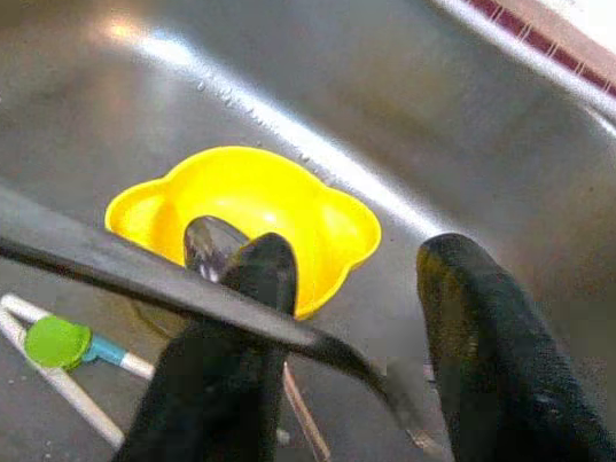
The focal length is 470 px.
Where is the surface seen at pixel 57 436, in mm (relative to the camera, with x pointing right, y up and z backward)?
(-105, -86, -194)

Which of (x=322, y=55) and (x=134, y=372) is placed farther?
(x=322, y=55)

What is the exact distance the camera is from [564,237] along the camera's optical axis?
277 mm

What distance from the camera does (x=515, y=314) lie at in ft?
0.22

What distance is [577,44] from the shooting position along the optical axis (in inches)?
11.06

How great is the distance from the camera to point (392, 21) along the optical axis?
268mm

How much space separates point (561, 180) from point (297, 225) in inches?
6.33

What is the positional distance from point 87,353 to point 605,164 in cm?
28.7

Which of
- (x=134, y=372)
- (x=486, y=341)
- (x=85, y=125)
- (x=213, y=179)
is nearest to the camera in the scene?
(x=486, y=341)

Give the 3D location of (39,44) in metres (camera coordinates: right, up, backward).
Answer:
(-0.166, 0.116, -0.281)

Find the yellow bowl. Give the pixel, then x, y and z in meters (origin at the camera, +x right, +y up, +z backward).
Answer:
[247, 220], at (-0.033, 0.006, -0.251)

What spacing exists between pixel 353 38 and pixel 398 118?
0.06 metres

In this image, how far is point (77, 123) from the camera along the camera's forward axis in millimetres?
281

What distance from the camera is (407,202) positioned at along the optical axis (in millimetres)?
335

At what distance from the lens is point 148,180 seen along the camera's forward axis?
278 mm

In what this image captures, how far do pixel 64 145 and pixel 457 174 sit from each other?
24.8cm

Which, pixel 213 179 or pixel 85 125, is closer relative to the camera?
pixel 213 179

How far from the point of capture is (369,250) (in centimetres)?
25.1
